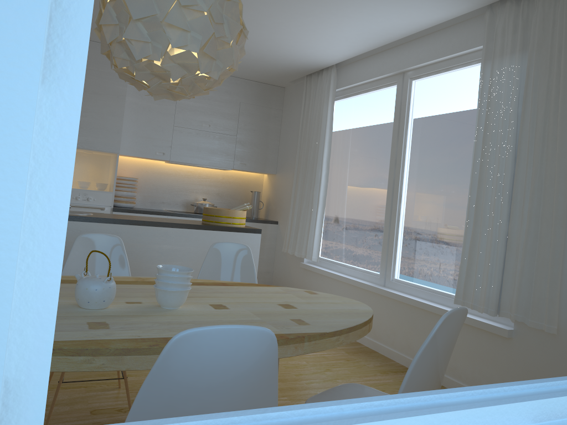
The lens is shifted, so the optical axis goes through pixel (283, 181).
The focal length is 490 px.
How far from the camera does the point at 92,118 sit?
523cm

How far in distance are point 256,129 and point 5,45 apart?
6.00 meters

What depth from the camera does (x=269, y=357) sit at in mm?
1184

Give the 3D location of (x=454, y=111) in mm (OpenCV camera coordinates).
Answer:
(1339, -550, 3841)

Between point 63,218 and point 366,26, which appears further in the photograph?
point 366,26

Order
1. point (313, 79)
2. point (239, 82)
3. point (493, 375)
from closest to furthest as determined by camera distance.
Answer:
point (493, 375)
point (313, 79)
point (239, 82)

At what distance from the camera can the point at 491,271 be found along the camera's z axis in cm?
310

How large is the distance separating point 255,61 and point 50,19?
16.9 ft

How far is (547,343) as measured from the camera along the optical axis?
286 centimetres

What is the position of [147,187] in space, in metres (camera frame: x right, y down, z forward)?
(-1.68, 0.08, 6.06)

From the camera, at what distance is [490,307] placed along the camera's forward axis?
10.1ft

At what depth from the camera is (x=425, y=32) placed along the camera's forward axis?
409 centimetres

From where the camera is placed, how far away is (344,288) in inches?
187

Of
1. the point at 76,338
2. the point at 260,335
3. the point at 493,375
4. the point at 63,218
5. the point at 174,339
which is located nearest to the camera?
the point at 63,218

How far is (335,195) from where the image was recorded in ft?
17.2

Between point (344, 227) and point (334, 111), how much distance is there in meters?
1.33

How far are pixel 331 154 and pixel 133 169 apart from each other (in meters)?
2.43

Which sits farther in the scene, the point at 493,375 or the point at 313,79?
the point at 313,79

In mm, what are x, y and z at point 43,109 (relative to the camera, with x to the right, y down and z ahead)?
(-167, -50, 340)

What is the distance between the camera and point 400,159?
4.30 m

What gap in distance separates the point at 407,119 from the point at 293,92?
221cm

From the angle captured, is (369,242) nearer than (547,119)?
No

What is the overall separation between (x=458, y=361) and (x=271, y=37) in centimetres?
312
